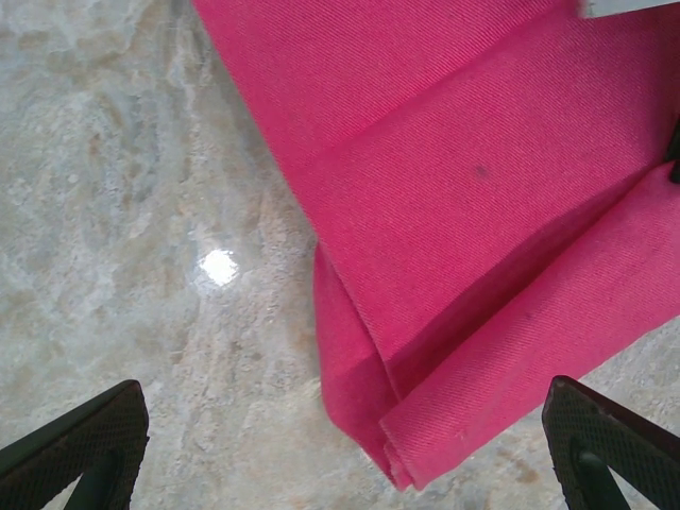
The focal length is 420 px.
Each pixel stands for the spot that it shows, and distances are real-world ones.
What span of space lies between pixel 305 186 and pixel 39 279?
0.528 feet

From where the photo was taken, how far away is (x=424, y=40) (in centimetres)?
20.3

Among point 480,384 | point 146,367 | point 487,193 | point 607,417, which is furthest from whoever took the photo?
point 146,367

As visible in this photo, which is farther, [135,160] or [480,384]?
[135,160]

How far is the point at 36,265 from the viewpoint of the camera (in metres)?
0.232

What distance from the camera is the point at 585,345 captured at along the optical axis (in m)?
0.197

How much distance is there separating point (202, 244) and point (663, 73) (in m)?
0.258

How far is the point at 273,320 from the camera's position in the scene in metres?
0.235

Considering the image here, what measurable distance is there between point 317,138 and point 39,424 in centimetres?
23.1

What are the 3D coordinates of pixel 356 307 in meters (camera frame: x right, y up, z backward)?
(0.009, -0.026, -0.219)

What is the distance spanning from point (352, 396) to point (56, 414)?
0.175 meters

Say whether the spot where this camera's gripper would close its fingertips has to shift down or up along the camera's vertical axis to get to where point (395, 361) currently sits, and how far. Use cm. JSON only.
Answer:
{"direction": "down", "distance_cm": 2.2}

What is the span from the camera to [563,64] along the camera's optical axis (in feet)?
0.680

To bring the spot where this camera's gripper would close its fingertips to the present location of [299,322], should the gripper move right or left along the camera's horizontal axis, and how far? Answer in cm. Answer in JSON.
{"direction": "left", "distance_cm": 2.4}

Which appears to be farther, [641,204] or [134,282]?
[134,282]

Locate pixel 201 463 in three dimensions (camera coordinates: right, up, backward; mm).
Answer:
(-82, -122, -245)

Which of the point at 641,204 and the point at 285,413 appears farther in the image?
the point at 285,413

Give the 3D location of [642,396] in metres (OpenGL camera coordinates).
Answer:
(0.177, -0.080, -0.240)

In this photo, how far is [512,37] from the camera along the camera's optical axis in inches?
8.03

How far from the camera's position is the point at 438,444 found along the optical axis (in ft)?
0.626

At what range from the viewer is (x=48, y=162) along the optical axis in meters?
0.225

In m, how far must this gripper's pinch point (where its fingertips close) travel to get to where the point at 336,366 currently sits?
0.131

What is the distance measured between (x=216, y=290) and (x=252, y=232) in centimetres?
3.9

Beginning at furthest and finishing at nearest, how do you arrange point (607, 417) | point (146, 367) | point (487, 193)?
point (146, 367), point (487, 193), point (607, 417)

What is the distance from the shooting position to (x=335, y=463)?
9.65 inches

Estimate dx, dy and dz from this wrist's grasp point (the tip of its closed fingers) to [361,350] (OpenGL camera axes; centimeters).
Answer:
(1.1, -1.6, -12.7)

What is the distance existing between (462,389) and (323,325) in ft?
0.255
